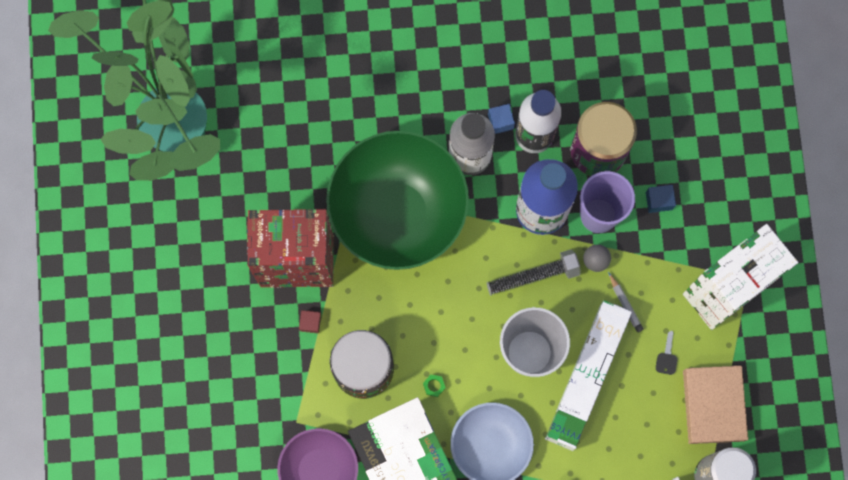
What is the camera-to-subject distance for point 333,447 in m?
2.07

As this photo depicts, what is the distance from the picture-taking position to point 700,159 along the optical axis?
7.071 ft

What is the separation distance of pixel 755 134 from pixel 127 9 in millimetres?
854

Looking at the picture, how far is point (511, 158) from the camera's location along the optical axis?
2.16 m

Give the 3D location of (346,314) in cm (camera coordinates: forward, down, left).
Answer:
(211.5, 9.6, 10.0)

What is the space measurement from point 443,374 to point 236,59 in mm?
503

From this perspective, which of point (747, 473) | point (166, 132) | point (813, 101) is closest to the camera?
point (747, 473)

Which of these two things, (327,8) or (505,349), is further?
(327,8)

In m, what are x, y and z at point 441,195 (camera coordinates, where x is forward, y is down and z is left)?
(2.130, -0.058, -0.023)

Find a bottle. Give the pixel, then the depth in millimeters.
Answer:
[472, 143], 2030 millimeters

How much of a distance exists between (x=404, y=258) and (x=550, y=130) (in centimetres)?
25.0

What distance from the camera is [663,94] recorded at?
2172mm

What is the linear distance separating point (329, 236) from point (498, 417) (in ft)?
1.04

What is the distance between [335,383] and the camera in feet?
6.88

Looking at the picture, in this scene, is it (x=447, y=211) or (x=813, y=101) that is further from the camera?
(x=813, y=101)

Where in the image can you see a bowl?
(397, 200)

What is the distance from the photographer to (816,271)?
83.72 inches

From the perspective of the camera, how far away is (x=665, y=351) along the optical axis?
6.900 feet

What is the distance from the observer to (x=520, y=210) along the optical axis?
2.08m
